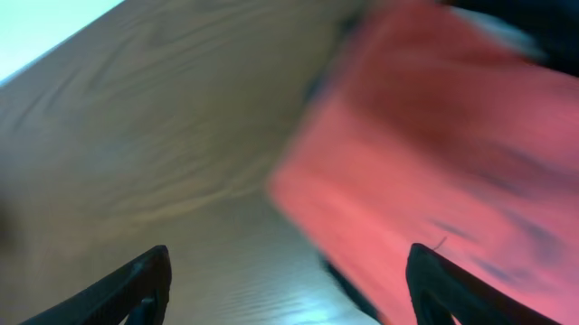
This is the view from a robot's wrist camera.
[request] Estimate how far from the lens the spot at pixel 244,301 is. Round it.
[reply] roughly 36 cm
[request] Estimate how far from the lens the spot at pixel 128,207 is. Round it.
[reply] roughly 43 cm
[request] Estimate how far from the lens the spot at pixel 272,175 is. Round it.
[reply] roughly 36 cm
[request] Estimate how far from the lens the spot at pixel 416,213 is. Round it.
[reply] roughly 18 cm
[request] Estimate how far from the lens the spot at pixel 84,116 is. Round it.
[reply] roughly 47 cm
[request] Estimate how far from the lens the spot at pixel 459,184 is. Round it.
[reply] roughly 17 cm
